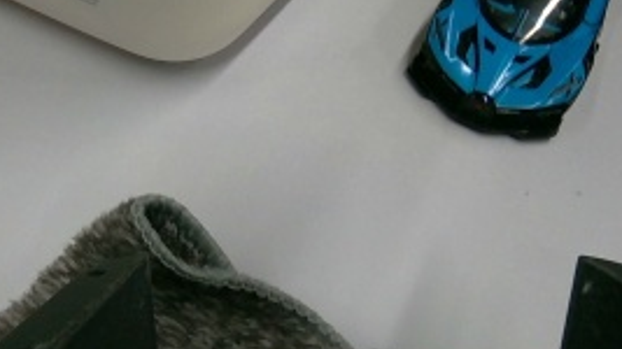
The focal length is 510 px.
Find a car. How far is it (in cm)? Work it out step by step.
Pixel: (502, 66)
Edge pixels: (436, 11), (591, 63)
Apparent size = √((591 - 436)² + (63 - 11)²) = 163 px
Actual size ≈ 6.5 cm
Depth = focal length · actual size / apparent size = 510 · 6.5 / 163 = 20.3 cm
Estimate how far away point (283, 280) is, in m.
0.167
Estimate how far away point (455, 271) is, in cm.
17.6
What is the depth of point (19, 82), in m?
0.194
